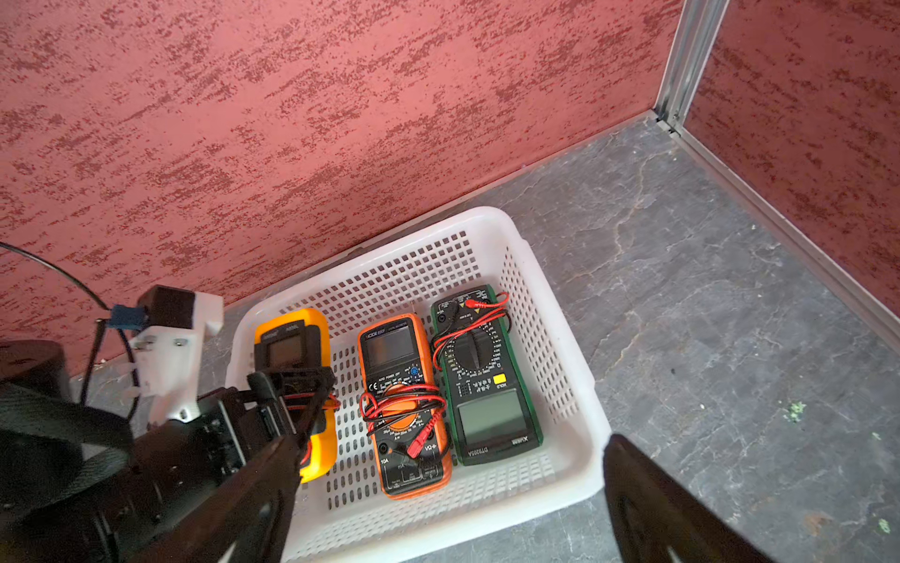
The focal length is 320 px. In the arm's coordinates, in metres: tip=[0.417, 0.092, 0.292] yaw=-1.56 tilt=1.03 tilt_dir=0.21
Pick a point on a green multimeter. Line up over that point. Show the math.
Green multimeter: at (491, 419)
Going straight down, the gripper lands at: (524, 470)
Gap right in the image ≈ -0.030 m
Gap up in the image ≈ 0.042 m
Image right, in the arm's axes = (cos(yaw), sin(yaw)) = (cos(-1.56), sin(-1.56)) = (0.011, -1.000)
Image up, in the arm's axes = (-sin(yaw), cos(yaw)) = (1.000, 0.011)
Move = gap right · image right + gap up · image up = -0.030 · (0.011, -1.000) + 0.042 · (1.000, 0.011) = (0.042, 0.030) m
Target = tip + move = (0.417, 0.092) + (0.042, 0.030) = (0.459, 0.122) m
Distance to move = √(0.042² + 0.030²) = 0.052 m
Lined up before moving (within 0.02 m)? 0.052 ≥ 0.02, so no
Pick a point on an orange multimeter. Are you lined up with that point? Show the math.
Orange multimeter: at (394, 351)
Going straight down, the gripper lands at: (524, 470)
Gap right in the image ≈ -0.134 m
Gap up in the image ≈ 0.111 m
Image right, in the arm's axes = (cos(yaw), sin(yaw)) = (cos(-1.56), sin(-1.56)) = (0.011, -1.000)
Image up, in the arm's axes = (-sin(yaw), cos(yaw)) = (1.000, 0.011)
Move = gap right · image right + gap up · image up = -0.134 · (0.011, -1.000) + 0.111 · (1.000, 0.011) = (0.110, 0.135) m
Target = tip + move = (0.417, 0.092) + (0.110, 0.135) = (0.527, 0.227) m
Distance to move = √(0.110² + 0.135²) = 0.174 m
Lined up (within 0.02 m)? 0.174 ≥ 0.02, so no
